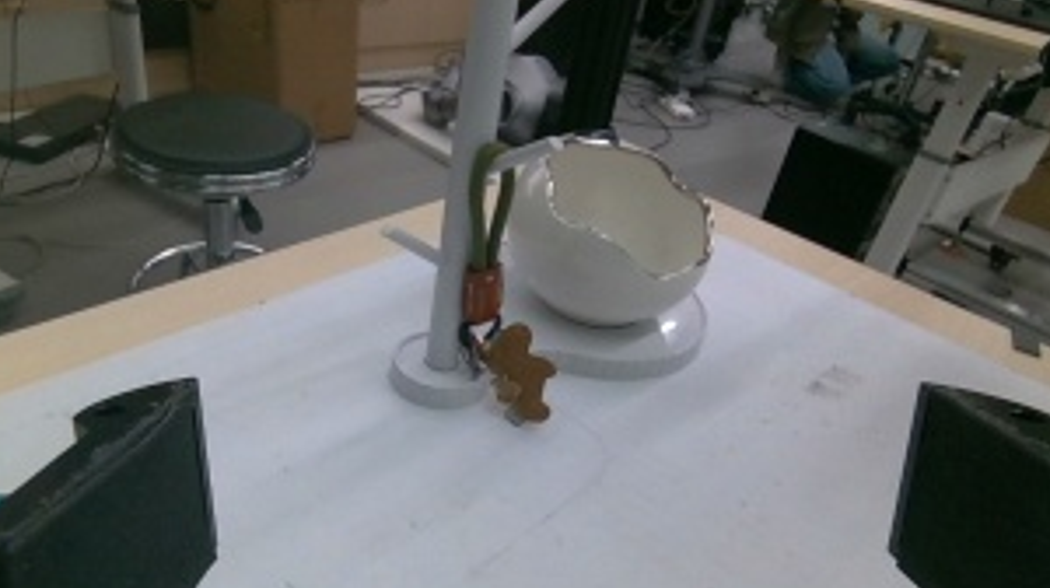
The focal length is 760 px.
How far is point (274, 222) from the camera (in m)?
1.986
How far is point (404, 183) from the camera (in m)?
2.287
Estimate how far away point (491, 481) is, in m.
0.396
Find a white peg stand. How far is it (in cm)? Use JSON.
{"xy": [470, 141], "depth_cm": 36.6}
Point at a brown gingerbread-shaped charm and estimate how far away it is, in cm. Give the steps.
Pixel: (523, 376)
Edge pixels: (500, 330), (543, 417)
Span in the image = √((543 − 500)² + (417 − 330)²) = 97 px
True span ≈ 5.6 cm
Depth = focal length × true span ÷ span in the image = 760 × 5.6 ÷ 97 = 43.9 cm
